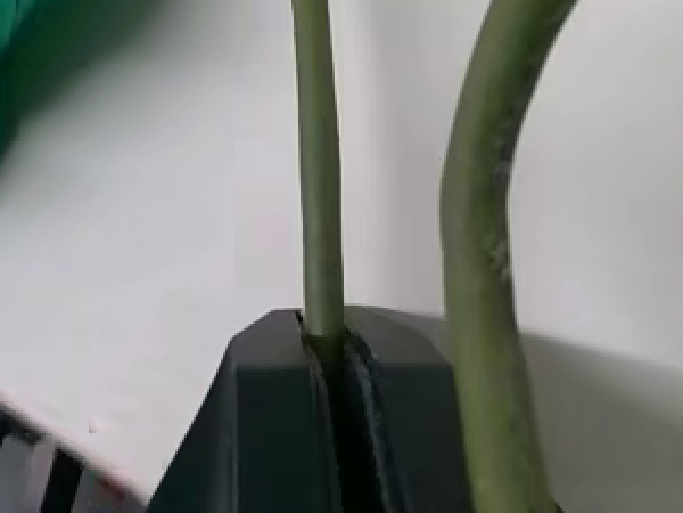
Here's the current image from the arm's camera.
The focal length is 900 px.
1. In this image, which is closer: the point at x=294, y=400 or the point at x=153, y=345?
the point at x=294, y=400
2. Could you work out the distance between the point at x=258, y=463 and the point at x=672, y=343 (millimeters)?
44 mm
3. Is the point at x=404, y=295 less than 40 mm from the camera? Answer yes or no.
no
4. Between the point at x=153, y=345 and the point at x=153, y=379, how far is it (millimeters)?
4 mm
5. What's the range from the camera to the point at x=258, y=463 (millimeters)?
66 mm
